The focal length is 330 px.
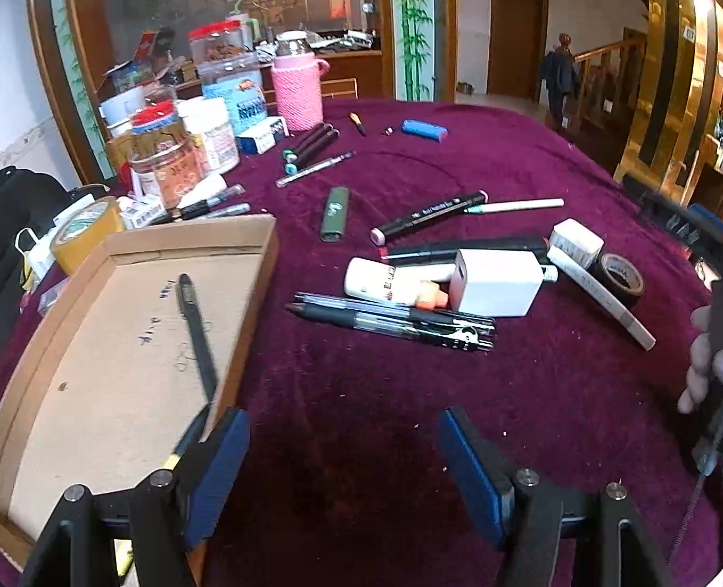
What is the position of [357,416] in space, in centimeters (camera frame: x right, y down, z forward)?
(-0.2, 7.0, 17.8)

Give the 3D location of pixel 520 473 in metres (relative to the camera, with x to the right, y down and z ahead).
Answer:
(0.044, 0.047, 0.071)

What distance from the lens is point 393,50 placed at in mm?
988

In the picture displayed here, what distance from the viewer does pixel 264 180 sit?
1.271 ft

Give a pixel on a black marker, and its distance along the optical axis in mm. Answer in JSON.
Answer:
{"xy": [425, 214], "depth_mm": 295}

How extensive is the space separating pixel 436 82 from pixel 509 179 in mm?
1126

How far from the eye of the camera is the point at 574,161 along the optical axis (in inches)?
17.58

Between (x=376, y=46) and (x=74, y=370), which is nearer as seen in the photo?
(x=74, y=370)

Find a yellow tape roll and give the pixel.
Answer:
[82, 230]

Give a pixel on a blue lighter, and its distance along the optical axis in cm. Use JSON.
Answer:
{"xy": [423, 130], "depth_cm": 47.5}

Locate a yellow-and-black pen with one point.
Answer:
[187,439]

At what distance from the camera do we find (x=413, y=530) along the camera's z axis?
0.430ft

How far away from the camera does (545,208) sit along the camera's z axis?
0.336 m

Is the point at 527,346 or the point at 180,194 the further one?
the point at 180,194

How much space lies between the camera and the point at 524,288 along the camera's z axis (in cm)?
20.1

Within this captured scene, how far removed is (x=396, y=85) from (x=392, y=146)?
40.57 inches

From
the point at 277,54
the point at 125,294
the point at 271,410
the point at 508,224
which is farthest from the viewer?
the point at 277,54

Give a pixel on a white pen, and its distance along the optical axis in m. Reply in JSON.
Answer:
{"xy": [517, 207], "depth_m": 0.328}

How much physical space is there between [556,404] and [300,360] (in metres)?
0.171

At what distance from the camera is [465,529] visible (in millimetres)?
129

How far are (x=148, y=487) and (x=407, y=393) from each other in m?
0.153

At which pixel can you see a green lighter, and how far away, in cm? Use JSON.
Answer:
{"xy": [334, 214], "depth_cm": 30.1}

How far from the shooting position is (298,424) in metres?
0.174
